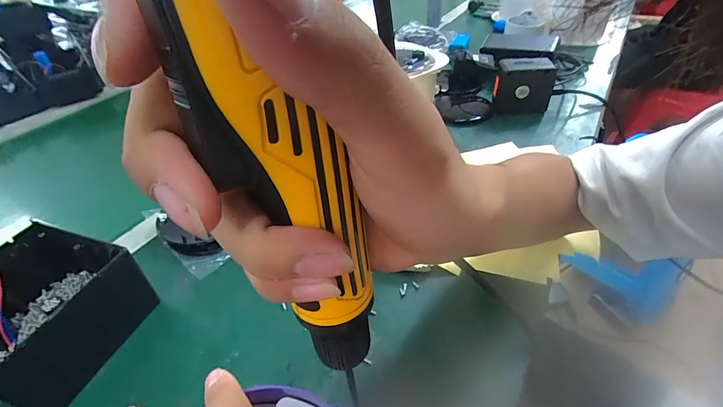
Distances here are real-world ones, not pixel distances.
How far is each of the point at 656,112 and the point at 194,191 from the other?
5.159ft

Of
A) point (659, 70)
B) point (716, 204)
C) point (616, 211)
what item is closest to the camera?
point (716, 204)

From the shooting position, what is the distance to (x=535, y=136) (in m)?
0.527

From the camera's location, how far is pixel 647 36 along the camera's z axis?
119.0 cm

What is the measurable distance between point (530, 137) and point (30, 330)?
61.5 centimetres

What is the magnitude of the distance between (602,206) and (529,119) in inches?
12.10

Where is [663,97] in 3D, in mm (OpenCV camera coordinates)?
(1005, -352, 1197)

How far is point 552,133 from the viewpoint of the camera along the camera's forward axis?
52.7cm

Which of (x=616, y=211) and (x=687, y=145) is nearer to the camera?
(x=687, y=145)

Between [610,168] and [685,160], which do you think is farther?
[610,168]

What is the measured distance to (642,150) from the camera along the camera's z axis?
27.4cm

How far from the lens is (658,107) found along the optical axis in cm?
121.0

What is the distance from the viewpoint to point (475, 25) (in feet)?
3.108

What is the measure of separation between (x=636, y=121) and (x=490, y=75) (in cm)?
93.9

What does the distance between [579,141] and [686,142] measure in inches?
10.86

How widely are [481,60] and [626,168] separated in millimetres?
432

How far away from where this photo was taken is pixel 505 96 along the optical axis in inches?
22.02

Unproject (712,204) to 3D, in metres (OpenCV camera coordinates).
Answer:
(0.242, 0.001, 0.247)

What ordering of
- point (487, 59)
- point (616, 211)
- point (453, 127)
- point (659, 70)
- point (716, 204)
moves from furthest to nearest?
point (659, 70) > point (487, 59) > point (453, 127) > point (616, 211) > point (716, 204)

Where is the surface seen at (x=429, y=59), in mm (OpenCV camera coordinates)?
(96, -204, 508)

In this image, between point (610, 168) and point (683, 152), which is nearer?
point (683, 152)

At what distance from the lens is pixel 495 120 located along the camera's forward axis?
56.3 cm

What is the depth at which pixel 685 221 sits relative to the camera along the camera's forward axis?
0.264m
